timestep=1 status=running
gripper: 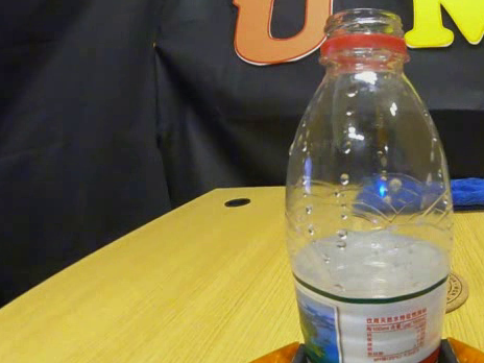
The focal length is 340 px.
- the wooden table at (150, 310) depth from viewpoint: 12 in
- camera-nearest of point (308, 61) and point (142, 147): point (308, 61)
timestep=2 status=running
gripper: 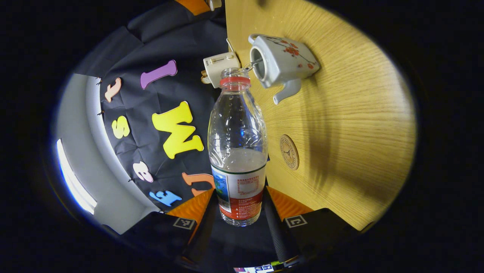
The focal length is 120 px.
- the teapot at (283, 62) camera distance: 3 in
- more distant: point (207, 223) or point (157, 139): point (157, 139)
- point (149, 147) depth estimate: 27 in
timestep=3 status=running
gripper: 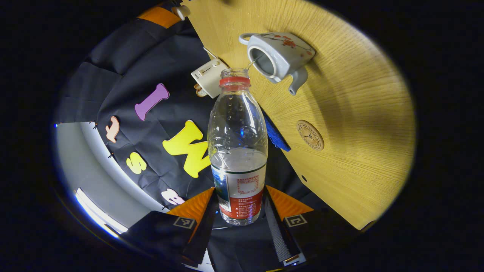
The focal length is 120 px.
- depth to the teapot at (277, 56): 3 in
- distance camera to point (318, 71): 4 in
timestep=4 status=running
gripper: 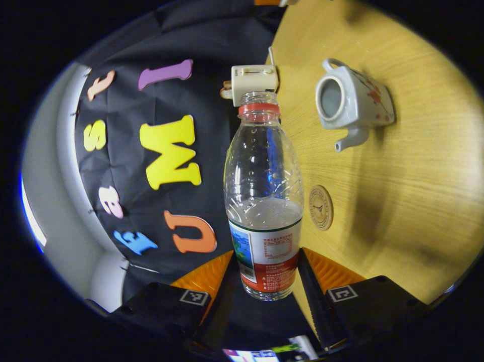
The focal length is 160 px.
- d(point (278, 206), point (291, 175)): 1 in
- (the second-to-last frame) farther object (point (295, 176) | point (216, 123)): point (295, 176)
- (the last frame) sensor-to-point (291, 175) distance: 4 in
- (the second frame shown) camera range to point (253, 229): 25 in
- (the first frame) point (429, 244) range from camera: 3 in
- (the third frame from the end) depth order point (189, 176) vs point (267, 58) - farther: point (189, 176)
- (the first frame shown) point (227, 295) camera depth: 12 in
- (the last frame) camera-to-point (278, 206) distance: 4 in
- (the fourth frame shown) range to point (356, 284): 2 in
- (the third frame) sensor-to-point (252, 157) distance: 4 in
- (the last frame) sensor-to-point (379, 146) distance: 4 in
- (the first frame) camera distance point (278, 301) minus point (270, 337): 2 in
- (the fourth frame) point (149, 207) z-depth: 29 in
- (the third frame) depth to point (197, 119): 25 in
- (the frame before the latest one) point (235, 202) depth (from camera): 4 in
